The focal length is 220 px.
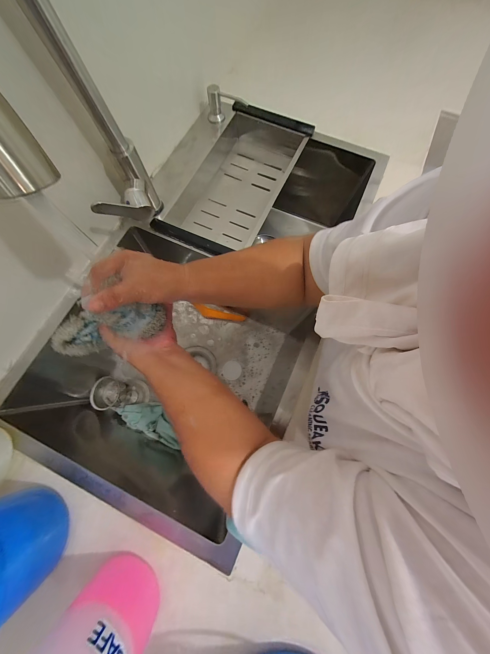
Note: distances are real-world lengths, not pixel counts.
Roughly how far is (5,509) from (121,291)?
310 mm

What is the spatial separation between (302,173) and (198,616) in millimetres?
1159

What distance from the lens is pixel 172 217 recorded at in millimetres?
512

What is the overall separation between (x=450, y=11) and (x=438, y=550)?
119.6cm

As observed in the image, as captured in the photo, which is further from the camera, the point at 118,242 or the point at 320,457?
the point at 118,242

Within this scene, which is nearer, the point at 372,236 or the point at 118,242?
the point at 372,236

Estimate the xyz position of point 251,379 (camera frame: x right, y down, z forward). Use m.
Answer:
(0.018, 0.135, 0.555)

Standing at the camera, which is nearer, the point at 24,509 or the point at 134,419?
the point at 24,509

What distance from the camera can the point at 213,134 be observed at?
530 millimetres

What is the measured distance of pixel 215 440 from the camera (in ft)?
0.743

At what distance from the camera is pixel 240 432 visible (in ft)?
0.778

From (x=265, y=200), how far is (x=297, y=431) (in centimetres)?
49.1

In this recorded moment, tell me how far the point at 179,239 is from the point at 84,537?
19.46 inches

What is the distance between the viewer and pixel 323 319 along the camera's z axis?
0.161 m

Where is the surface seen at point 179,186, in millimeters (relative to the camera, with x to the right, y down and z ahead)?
(-140, -302, 465)

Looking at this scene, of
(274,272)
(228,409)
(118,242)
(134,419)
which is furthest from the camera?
(134,419)

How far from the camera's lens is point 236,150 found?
559mm

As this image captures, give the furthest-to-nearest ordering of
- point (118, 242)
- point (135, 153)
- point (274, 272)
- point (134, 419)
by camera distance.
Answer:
point (134, 419)
point (118, 242)
point (135, 153)
point (274, 272)

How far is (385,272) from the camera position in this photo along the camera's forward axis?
0.172 m

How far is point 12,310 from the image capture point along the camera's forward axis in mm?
364

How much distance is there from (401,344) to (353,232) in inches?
5.64

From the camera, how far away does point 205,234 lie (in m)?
0.490

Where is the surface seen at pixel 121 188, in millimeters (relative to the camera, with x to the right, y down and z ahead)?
(-223, -250, 392)
